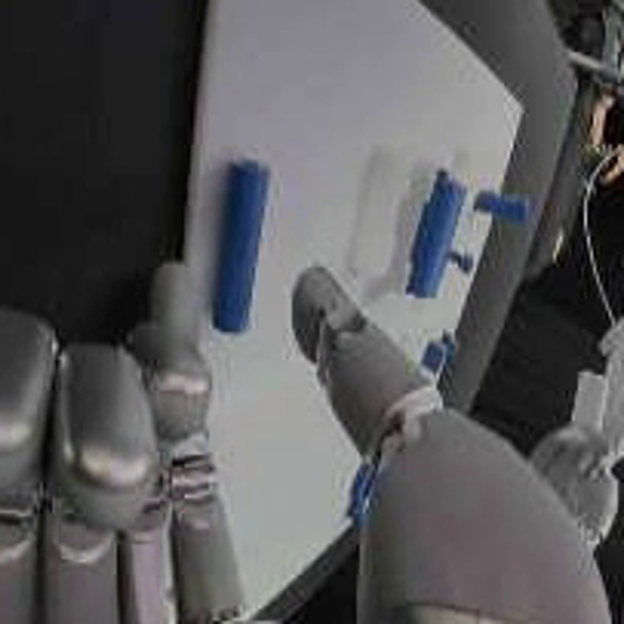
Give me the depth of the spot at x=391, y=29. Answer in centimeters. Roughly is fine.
~19cm
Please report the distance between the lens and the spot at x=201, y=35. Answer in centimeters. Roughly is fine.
~12cm
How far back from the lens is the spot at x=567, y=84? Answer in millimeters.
~571mm
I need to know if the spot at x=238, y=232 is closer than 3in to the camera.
Nope
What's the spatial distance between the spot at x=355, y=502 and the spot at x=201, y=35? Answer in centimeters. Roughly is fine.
~36cm
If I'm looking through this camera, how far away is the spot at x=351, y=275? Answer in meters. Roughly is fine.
~0.23m
